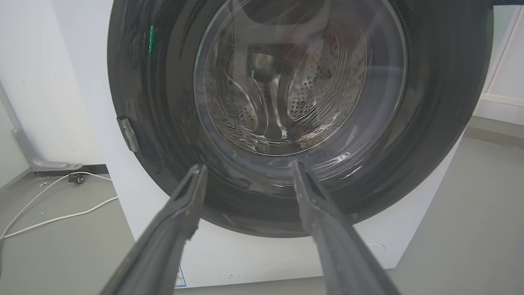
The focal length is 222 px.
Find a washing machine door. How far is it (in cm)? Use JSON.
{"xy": [426, 112], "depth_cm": 31.5}
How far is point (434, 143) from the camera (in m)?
0.330
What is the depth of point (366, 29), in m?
0.308
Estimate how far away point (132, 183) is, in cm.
36.8
